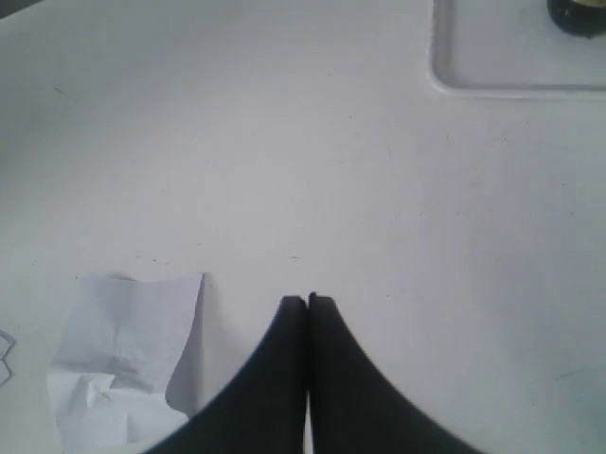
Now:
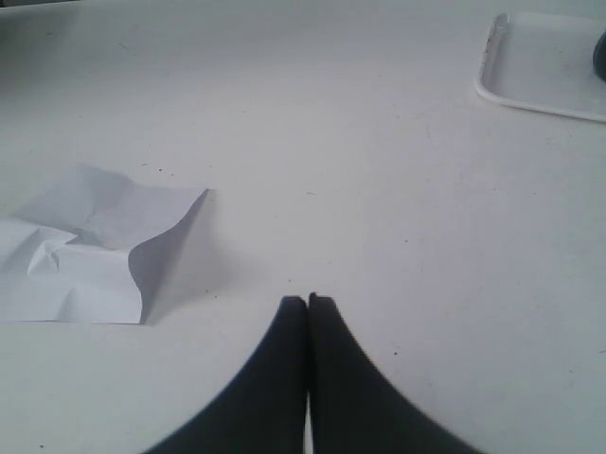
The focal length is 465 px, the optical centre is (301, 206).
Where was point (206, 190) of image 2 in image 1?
[203, 276]
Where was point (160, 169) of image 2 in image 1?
[155, 261]
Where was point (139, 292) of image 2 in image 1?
[185, 415]
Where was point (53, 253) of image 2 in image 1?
[103, 393]
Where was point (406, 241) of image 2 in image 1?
[388, 299]
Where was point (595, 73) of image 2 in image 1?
[551, 20]
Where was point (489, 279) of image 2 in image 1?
[461, 326]
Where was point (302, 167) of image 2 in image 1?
[281, 228]
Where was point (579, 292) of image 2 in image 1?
[536, 324]
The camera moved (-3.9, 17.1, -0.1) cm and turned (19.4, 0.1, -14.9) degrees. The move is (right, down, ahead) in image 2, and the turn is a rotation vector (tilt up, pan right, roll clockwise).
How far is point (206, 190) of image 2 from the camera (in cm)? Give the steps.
Same point in image 1: (203, 276)
Lens distortion: small
Corrected for the turn = (203, 276) rotated by (-19.4, -0.1, 14.9) degrees = (153, 418)
Disparity in y = 418 - 190 = 228 px
Pixels from centre = 418 - 206 = 212 px
Depth = (focal length × move down - pixels from centre × move ahead) / disparity = (465 × 17.1 - 212 × (-0.1)) / 228 = (7951.5 - (-21.2)) / 228 = 7972.7 / 228 = 35.0 cm
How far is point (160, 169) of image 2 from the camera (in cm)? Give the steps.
Same point in image 1: (155, 261)
Lens distortion: small
Corrected for the turn = (155, 261) rotated by (-19.4, -0.1, 14.9) degrees = (109, 387)
Disparity in y = 387 - 169 = 218 px
Pixels from centre = 387 - 206 = 181 px
Depth = (focal length × move down - pixels from centre × move ahead) / disparity = (465 × 17.1 - 181 × (-0.1)) / 218 = (7951.5 - (-18.1)) / 218 = 7969.6 / 218 = 36.6 cm
